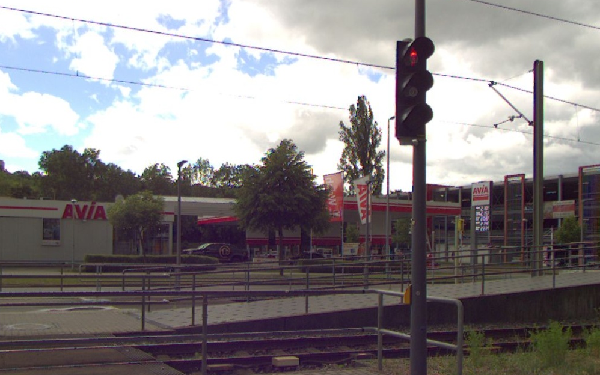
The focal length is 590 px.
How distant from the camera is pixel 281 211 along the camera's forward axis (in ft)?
113

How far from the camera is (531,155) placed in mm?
20039

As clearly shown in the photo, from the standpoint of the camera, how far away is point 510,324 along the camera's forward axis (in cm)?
1193

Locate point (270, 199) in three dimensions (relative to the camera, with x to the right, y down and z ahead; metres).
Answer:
(-1.71, 0.67, 33.15)

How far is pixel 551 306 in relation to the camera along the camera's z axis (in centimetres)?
1524

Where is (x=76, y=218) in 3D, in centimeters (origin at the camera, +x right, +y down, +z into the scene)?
(-1562, 201, 3973)

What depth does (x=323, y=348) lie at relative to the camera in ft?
30.4

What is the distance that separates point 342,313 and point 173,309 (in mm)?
3421

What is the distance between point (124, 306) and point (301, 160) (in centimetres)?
2545

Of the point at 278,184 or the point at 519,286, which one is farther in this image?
the point at 278,184

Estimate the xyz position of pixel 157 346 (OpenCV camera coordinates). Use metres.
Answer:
(-2.08, 2.22, 8.27)

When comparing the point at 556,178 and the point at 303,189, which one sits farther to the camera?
the point at 556,178

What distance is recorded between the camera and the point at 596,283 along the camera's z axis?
16.3 meters

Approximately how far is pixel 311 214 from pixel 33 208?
18.8 m

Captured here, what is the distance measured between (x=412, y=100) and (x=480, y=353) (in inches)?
146

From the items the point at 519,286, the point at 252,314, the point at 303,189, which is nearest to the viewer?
the point at 252,314

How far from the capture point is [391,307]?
1253 centimetres

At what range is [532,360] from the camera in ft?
23.3

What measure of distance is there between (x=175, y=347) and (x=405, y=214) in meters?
4.29

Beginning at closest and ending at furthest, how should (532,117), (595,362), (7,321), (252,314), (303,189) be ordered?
1. (595,362)
2. (7,321)
3. (252,314)
4. (532,117)
5. (303,189)

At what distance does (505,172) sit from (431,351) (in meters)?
78.9

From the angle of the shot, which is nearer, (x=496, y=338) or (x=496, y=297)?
(x=496, y=338)

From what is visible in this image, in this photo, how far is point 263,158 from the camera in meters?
35.7
